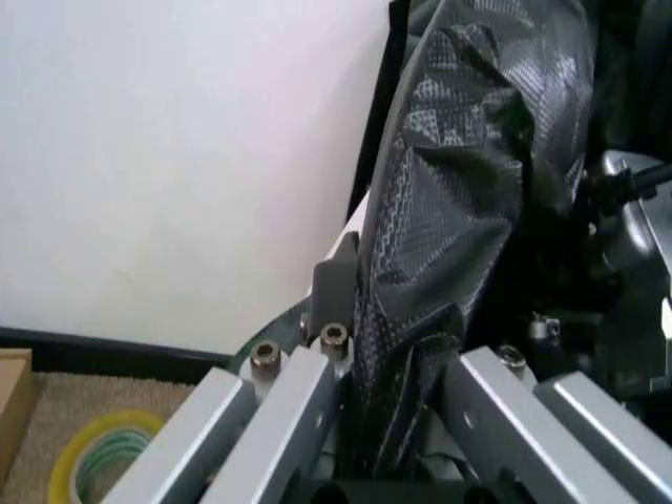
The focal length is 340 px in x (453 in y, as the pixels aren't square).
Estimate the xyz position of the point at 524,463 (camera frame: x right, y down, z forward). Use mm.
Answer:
(36, 30, 64)

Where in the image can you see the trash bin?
(452, 179)

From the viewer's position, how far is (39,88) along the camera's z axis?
0.336m

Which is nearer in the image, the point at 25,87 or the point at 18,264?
the point at 25,87

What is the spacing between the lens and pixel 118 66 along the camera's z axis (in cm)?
34.0

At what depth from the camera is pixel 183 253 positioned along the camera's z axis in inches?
17.13

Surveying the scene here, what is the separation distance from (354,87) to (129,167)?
0.263 m

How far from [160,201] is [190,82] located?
0.114 meters

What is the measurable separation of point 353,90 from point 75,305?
0.408m

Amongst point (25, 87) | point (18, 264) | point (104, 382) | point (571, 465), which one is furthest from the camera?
point (104, 382)

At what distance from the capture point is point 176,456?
6.3 centimetres

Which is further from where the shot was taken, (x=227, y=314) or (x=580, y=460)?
(x=227, y=314)

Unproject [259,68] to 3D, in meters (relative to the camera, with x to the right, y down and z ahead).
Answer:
(-0.079, -0.149, 0.363)

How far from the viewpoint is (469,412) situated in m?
0.079

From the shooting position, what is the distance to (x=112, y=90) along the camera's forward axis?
34.7 centimetres

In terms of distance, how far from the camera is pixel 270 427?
0.066 m

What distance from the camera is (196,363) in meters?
0.502

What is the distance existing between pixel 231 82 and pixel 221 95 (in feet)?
0.052
